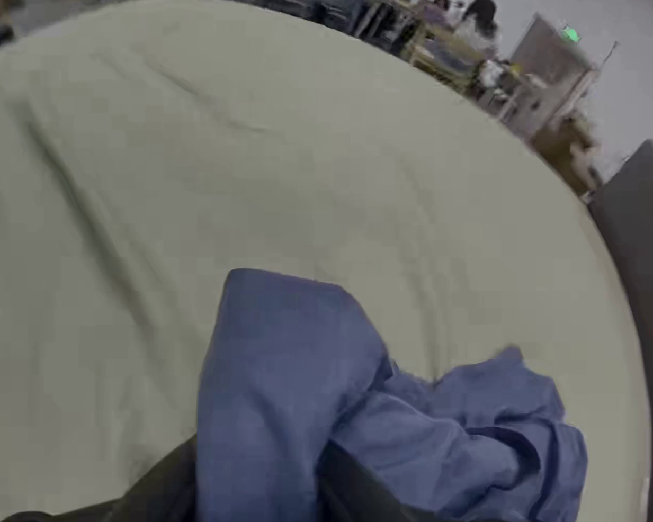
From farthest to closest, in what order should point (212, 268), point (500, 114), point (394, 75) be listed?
point (500, 114) → point (394, 75) → point (212, 268)

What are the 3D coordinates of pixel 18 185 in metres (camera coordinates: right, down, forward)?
(-0.270, -0.081, 0.167)

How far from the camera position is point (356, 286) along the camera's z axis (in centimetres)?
24.1

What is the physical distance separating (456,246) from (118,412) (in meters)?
0.354

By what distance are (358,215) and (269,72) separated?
1.057 feet

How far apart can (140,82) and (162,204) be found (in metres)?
0.248

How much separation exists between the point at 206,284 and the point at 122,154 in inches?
6.50

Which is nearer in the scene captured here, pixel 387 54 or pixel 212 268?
pixel 212 268

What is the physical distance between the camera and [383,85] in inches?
23.74

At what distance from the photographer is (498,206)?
0.462 metres

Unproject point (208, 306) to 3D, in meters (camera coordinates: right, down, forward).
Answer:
(-0.076, 0.029, 0.183)

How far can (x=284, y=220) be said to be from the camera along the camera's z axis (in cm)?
25.1

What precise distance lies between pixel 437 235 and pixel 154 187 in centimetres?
29.0

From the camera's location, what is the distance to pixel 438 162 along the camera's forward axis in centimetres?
45.0

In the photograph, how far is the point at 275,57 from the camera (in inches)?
19.25

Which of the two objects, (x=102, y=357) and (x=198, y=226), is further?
(x=198, y=226)

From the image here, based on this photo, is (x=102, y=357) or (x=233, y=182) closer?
(x=102, y=357)

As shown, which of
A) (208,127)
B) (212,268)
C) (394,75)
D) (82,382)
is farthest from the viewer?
(394,75)

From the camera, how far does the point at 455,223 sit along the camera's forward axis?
362mm

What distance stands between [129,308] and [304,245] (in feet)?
0.465

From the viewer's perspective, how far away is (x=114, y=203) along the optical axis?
19.6 cm

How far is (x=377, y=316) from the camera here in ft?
0.763

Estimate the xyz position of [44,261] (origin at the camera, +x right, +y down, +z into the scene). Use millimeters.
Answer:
(-198, -5, 149)
